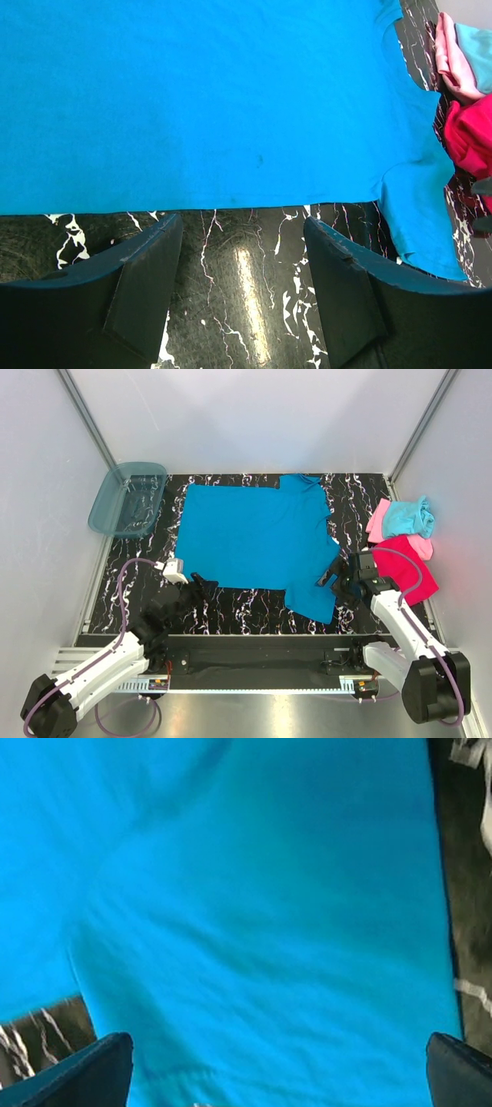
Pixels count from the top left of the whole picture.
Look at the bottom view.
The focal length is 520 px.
Query: How far must you still advance to be level with the blue sleeve at (252, 892) in cm?
Result: 6.0 cm more.
Query: Sideways move to line up with the blue sleeve at (252, 892), please. [cm]
Result: Looks like 0.9 cm left.
